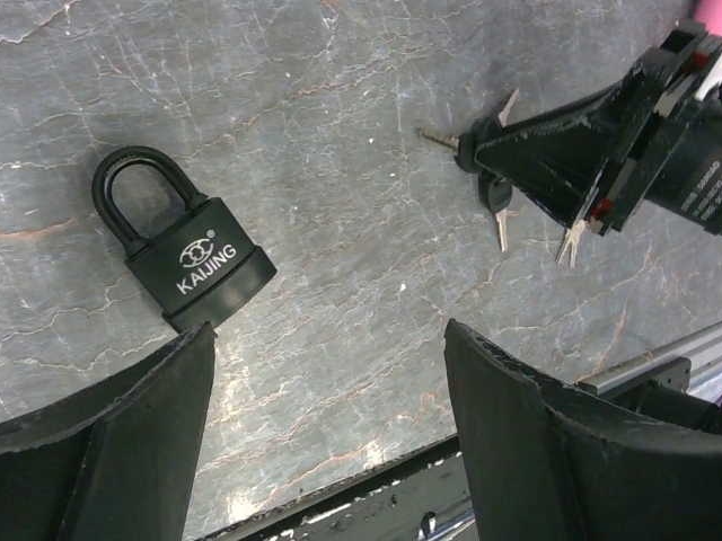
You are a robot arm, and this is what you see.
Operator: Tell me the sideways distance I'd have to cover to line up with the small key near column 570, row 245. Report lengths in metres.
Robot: For the small key near column 570, row 245: 0.201 metres to the right.
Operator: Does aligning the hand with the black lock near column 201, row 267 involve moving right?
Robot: No.
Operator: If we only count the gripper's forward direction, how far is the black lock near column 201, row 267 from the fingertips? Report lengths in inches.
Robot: 2.5 inches along the approach axis.
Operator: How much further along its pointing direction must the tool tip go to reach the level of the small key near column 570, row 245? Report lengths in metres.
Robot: Still 0.199 metres.
